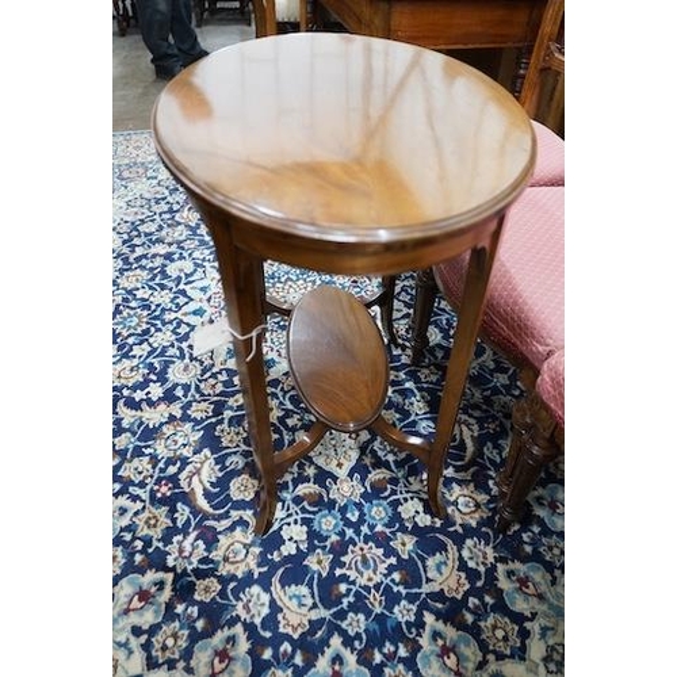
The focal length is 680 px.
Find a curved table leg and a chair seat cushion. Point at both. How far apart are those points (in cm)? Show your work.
Curved table leg: pixel (247, 364), depth ~ 110.7 cm
Chair seat cushion: pixel (523, 279), depth ~ 122.5 cm
Gap across the image ~ 50.2 cm
Depth gap = 122.5 - 110.7 = 11.8 cm
Distance = sqrt(gap across the image**2 + depth gap**2) = sqrt(50.2**2 + 11.8**2) = 51.6 cm
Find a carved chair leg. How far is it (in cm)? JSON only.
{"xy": [526, 458], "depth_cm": 125.9}
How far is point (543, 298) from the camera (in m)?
1.19
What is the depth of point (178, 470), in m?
1.50
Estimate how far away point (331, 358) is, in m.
1.45
